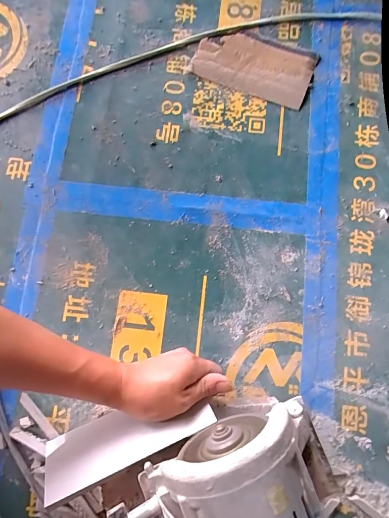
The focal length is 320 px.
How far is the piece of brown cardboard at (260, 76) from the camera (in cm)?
50.6
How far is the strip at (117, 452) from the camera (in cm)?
33.5
